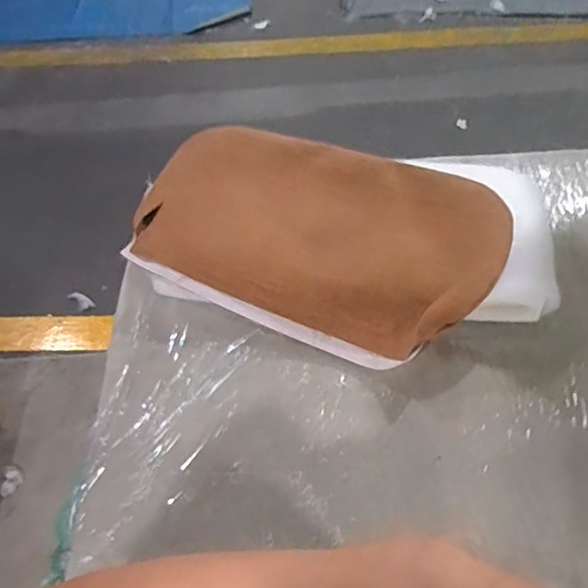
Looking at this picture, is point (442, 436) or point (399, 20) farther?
point (399, 20)

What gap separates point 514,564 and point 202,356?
1.269 feet

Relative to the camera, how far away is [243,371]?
0.644 metres

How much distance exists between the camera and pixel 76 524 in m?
0.568

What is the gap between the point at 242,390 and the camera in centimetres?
63.1

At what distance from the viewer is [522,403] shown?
600 mm

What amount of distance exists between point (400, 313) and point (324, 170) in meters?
0.209

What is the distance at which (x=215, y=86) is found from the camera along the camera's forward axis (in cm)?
214.7

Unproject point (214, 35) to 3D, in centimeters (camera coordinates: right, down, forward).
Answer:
(-33.3, -107.7, 230.2)

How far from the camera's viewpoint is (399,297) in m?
0.620

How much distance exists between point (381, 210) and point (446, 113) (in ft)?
4.604

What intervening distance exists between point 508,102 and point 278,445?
1.651 meters

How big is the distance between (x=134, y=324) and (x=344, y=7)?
2.088 metres

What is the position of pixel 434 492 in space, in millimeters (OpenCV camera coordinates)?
(142, 201, 561)

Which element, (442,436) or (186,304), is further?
(186,304)

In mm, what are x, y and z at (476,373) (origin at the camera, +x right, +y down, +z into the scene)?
(207, 90, 626)

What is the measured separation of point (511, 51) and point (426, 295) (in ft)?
5.302

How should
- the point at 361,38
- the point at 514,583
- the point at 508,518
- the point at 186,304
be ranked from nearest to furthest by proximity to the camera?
the point at 514,583 < the point at 508,518 < the point at 186,304 < the point at 361,38

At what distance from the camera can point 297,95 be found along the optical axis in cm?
209.3

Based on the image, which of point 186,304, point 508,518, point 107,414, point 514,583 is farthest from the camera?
point 186,304

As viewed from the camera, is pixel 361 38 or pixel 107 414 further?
pixel 361 38

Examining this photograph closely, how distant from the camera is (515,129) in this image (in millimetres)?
1828

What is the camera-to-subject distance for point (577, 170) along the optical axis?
0.773 m
